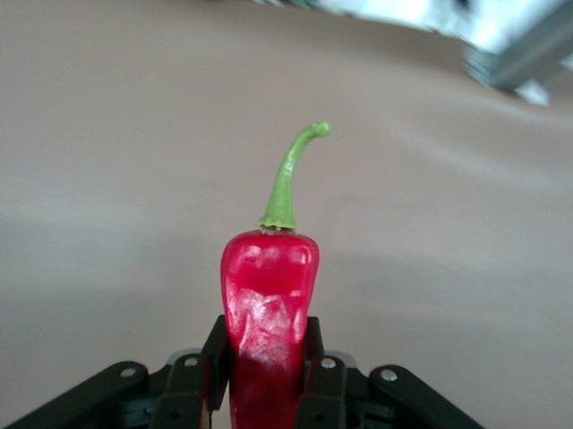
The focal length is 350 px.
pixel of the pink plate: Not in frame.
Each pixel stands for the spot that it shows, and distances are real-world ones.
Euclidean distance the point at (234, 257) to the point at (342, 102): 230 mm.
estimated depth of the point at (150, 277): 277 mm.
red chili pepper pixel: (269, 291)
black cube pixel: No black cube in this image.
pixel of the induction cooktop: Not in the image.
